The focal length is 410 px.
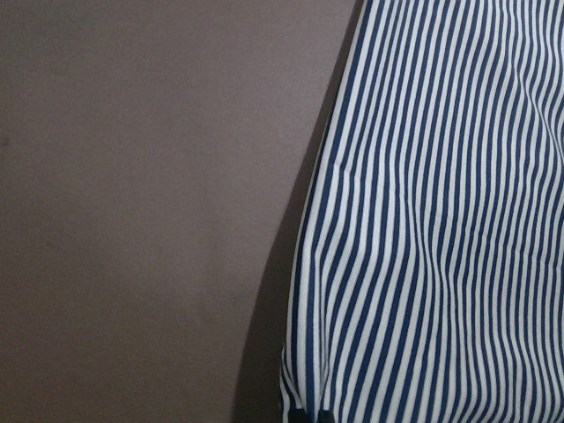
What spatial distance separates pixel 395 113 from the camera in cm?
21.4

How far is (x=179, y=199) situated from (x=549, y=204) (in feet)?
0.69

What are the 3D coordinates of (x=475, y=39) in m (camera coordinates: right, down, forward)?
(0.115, -0.104, 0.243)

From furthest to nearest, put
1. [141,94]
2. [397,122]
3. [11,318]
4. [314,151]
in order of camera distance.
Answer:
1. [397,122]
2. [314,151]
3. [141,94]
4. [11,318]

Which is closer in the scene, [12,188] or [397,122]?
[12,188]

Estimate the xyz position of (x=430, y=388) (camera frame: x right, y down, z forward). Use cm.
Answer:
(6.7, 7.9, 18.6)

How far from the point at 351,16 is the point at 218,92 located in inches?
3.46

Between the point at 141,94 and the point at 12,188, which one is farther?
the point at 141,94

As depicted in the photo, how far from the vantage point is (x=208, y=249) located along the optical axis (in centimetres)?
16.8

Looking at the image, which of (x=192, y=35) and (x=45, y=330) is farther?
(x=192, y=35)

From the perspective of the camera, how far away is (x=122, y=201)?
16.0 centimetres

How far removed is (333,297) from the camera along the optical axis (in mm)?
178

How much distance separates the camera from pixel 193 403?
6.20 inches

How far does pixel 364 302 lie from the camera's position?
7.15 inches

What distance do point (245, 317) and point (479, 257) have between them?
13.2 cm

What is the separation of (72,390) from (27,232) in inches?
2.32

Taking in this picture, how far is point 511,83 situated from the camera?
24.5cm

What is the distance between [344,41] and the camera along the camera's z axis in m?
0.21

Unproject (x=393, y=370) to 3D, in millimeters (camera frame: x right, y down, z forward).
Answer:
(49, 69, 180)

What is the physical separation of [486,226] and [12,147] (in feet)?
0.74

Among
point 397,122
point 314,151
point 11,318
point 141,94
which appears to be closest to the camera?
point 11,318

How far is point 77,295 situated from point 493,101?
23.9 cm

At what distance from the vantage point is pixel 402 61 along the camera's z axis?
222mm
